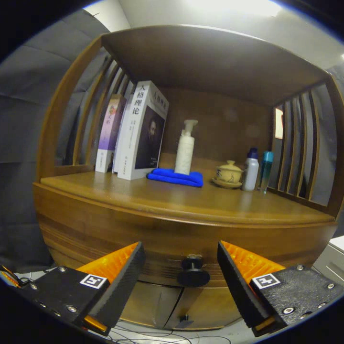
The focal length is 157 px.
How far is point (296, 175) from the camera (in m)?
0.342
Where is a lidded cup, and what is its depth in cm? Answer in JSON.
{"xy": [228, 173], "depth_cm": 39.7}
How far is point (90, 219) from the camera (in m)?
0.174
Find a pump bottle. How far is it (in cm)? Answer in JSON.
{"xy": [185, 147], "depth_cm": 41.0}
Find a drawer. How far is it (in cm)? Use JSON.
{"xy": [176, 238], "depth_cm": 17.4}
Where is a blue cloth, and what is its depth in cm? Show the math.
Position in the image: (176, 177)
Endpoints: (150, 172), (203, 180)
Size in pixels = √((203 - 150)² + (180 - 172)²) = 54 px
Actual size ≈ 13.0 cm
Distance from the camera = focal length · actual size / size in pixels = 157 · 13.0 / 54 = 37.8 cm
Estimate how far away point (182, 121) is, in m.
0.503
